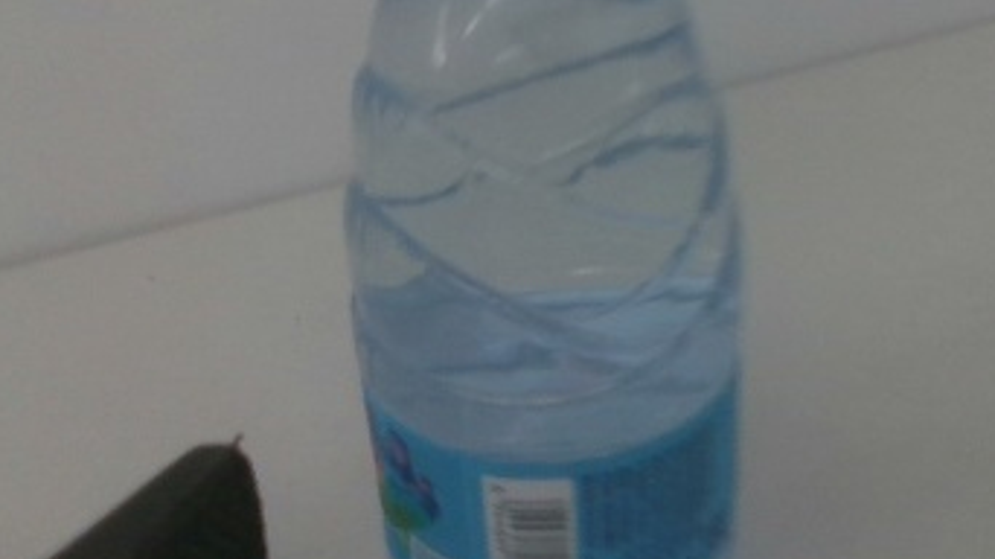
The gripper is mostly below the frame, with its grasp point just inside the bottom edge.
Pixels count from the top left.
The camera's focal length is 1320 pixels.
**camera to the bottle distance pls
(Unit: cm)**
21.5 cm.

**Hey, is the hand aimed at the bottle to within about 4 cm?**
No.

